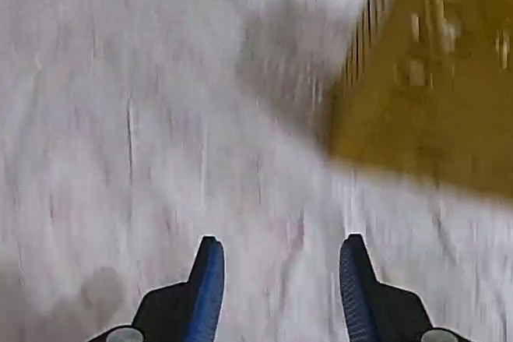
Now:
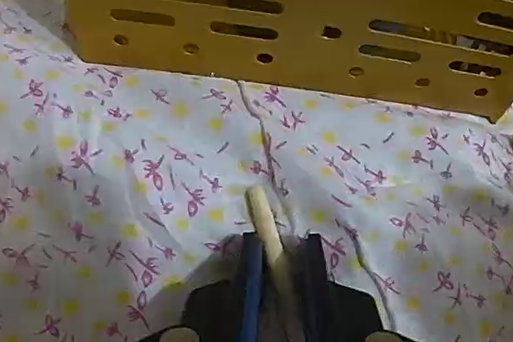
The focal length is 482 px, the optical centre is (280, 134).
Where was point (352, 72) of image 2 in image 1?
[480, 183]
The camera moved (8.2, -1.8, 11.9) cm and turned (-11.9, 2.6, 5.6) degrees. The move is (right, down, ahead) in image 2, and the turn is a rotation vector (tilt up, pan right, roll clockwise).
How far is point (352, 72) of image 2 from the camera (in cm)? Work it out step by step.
In image 1: (480, 183)
Lens distortion: too large to triangulate
Depth by eye ≈ 14.9 cm
